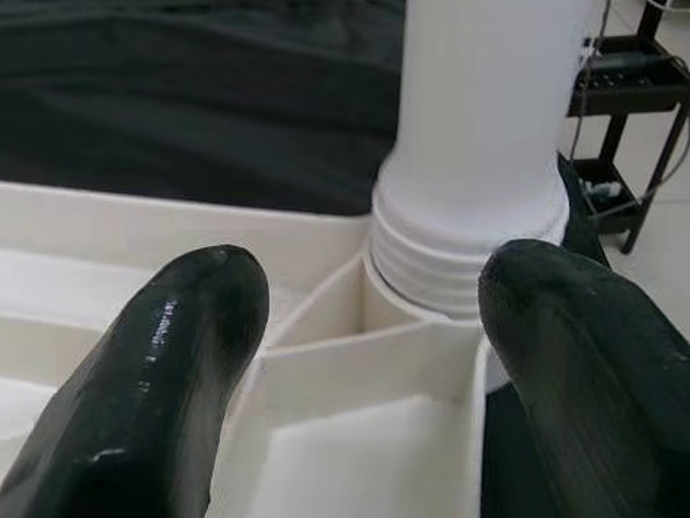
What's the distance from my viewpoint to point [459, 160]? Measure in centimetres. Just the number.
14.8
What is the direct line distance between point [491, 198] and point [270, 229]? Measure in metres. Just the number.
0.075
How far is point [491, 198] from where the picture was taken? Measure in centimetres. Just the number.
15.2
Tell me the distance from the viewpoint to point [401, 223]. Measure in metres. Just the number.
0.164
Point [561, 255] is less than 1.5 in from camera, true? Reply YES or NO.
NO.
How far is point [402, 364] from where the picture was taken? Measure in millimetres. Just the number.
162
